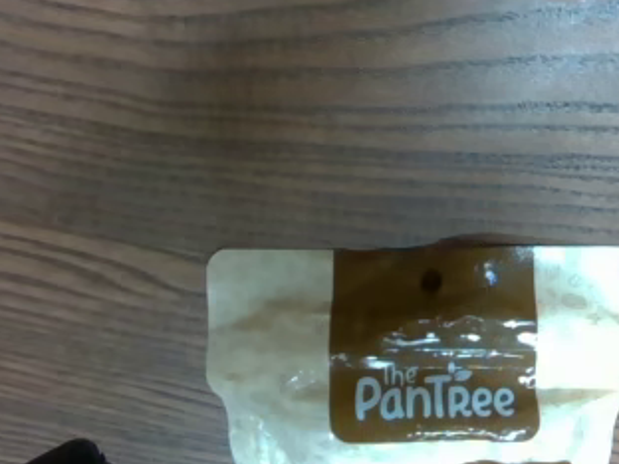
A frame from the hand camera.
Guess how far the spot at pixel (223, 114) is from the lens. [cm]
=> 22.1
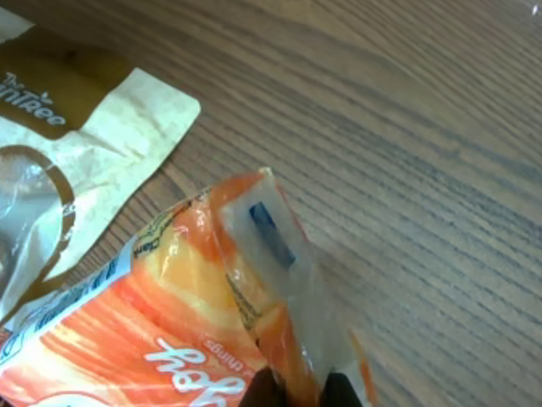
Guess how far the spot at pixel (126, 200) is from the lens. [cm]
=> 27.5
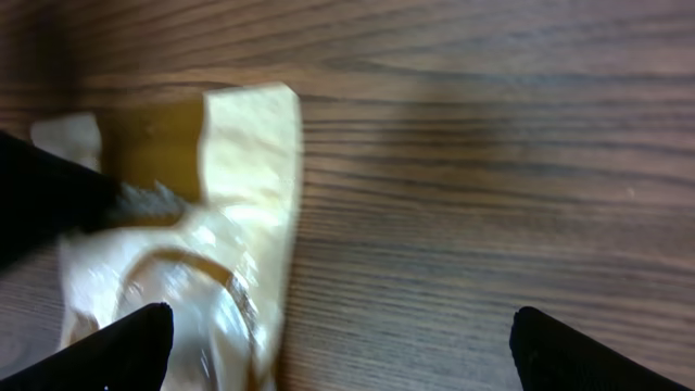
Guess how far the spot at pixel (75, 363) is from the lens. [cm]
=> 6.3
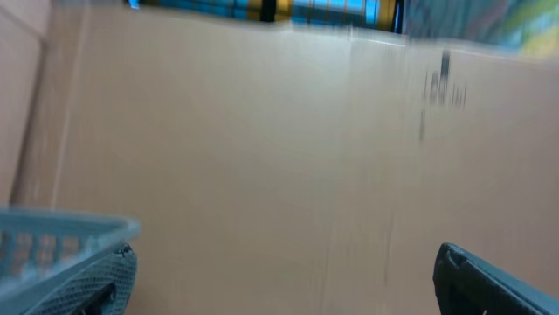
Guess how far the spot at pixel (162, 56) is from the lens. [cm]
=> 70.2
